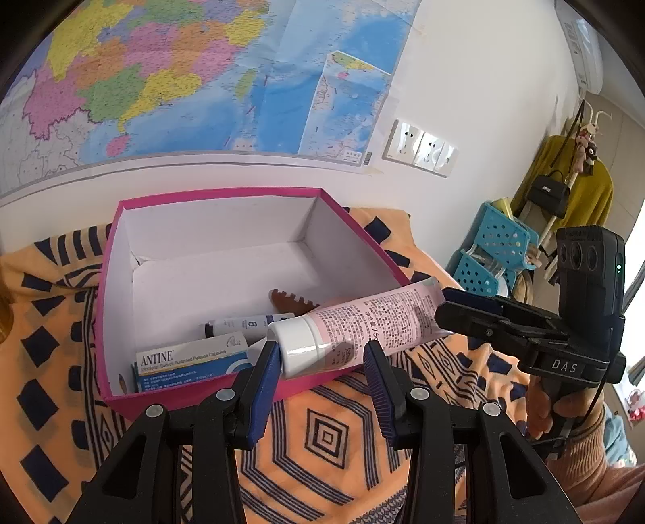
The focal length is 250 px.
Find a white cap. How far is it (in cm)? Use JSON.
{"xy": [303, 357], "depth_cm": 11.7}
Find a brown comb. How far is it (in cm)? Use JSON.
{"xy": [285, 302], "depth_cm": 31.2}
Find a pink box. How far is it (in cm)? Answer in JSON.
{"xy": [189, 259], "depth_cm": 31.6}
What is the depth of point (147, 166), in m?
0.243
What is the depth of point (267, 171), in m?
0.348
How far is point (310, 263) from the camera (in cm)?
38.9
